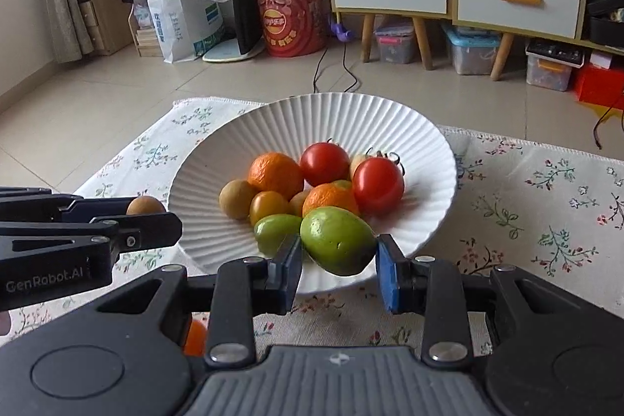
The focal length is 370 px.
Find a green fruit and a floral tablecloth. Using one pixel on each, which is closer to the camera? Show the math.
Green fruit: pixel (337, 241), depth ~ 13.0 cm
Floral tablecloth: pixel (590, 208), depth ~ 24.7 cm
Depths: 13.0 < 24.7
Answer: green fruit
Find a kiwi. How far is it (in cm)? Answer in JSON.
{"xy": [144, 206], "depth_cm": 17.6}
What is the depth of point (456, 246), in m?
0.24
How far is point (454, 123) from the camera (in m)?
0.93
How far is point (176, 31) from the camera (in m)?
1.39
